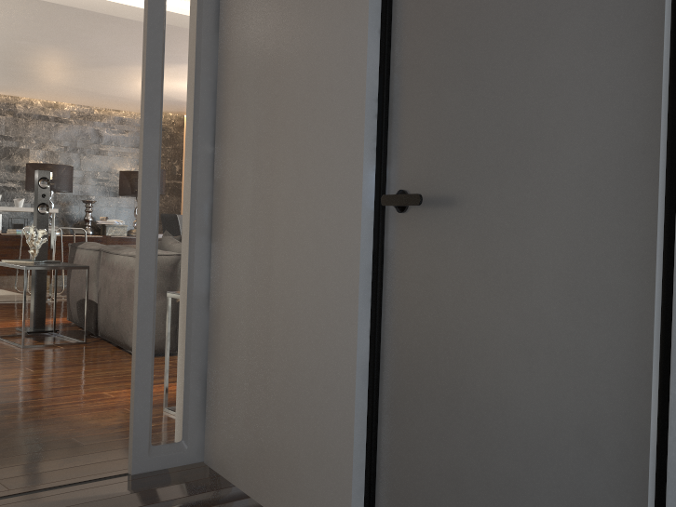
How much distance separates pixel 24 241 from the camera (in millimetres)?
10700

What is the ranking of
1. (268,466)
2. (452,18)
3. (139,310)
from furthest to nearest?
(139,310), (268,466), (452,18)

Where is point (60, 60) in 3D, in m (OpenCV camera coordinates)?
(-2.79, -1.96, 8.39)

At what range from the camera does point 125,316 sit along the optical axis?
5.52 m

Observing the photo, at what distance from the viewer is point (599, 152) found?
1496 mm

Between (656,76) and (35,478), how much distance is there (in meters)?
2.43

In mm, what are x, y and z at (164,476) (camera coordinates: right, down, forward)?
(-606, 781, 2926)

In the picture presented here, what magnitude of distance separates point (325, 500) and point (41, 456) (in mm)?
1382

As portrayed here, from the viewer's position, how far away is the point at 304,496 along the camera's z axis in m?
2.39

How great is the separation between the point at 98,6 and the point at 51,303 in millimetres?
3616

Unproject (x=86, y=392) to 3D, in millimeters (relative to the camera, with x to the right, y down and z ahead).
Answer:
(-1298, 715, 4332)

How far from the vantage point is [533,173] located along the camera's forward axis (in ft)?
5.41

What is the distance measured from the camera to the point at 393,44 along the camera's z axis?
211 centimetres

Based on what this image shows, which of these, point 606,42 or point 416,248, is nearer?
point 606,42

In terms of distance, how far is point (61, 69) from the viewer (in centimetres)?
890

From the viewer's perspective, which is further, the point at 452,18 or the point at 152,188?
the point at 152,188

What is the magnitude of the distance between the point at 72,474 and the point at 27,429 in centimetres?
72

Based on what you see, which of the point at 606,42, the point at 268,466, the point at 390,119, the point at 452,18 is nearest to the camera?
the point at 606,42

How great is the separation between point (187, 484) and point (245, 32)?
1565 mm

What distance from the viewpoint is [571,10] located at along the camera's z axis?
1561mm

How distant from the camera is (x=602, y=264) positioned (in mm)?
1486

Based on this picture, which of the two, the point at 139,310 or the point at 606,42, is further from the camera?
the point at 139,310

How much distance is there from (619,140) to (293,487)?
4.87 feet
